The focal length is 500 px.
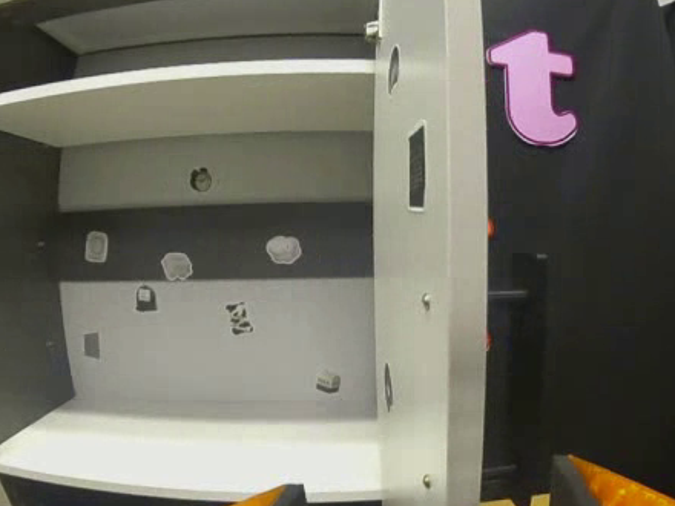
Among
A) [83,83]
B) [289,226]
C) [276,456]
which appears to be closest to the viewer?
[83,83]

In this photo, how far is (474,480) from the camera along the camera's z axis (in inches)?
7.02

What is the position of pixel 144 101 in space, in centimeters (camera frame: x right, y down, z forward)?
(-20.2, -17.5, 45.7)

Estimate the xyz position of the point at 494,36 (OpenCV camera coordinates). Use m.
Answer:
(0.282, -0.477, 0.820)

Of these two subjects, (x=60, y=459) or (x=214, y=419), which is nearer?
(x=60, y=459)

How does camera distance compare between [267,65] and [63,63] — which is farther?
[63,63]

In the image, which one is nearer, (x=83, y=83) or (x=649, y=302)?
(x=83, y=83)

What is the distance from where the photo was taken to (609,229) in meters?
0.82

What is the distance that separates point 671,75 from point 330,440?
1.06m

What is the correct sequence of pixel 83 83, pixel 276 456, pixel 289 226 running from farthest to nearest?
pixel 289 226, pixel 276 456, pixel 83 83

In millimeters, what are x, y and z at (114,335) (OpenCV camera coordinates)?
(-336, 131, 669)

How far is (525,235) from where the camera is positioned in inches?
32.29

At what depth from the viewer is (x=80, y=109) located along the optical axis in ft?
1.49

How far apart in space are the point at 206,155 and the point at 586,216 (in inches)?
26.23

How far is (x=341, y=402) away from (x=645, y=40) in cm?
102.8

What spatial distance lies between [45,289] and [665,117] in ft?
3.87

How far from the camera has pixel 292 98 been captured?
0.49 meters

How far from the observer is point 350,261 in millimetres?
694

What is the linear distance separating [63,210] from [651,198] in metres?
1.04

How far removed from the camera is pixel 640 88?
82.1 centimetres

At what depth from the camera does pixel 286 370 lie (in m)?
0.69

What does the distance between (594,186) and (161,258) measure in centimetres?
75.8

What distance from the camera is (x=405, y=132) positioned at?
0.26 meters
